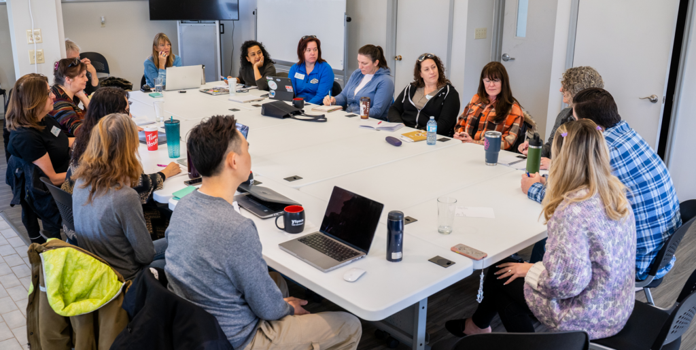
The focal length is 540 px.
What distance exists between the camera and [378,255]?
1913 millimetres

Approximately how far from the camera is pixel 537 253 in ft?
8.90

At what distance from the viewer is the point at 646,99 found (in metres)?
4.14

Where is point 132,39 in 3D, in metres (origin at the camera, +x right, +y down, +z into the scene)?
(-3.17, -1.99, 7.93)

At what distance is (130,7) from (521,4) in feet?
17.9

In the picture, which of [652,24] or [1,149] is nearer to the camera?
[652,24]

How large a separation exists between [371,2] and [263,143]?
11.3 feet

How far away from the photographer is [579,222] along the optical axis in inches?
67.1

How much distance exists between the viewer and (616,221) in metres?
1.73

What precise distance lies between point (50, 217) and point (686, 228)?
3206 mm

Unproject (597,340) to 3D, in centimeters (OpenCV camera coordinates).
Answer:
(84, 56, 181)

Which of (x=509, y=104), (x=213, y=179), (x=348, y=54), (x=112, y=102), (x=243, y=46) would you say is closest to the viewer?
(x=213, y=179)

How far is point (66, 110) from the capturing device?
364 centimetres

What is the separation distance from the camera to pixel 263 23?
7.47 metres

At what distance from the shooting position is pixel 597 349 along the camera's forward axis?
1805mm

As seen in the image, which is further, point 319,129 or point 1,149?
point 1,149

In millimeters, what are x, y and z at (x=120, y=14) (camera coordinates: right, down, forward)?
(-3260, -2300, 7730)

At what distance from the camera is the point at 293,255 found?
6.29 ft

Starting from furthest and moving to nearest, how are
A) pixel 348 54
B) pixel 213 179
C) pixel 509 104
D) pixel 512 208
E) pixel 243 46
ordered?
pixel 348 54, pixel 243 46, pixel 509 104, pixel 512 208, pixel 213 179

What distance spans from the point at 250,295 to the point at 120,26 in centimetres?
726

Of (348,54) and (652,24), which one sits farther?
(348,54)

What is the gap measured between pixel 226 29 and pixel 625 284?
763 centimetres

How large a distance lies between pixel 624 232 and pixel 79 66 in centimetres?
349
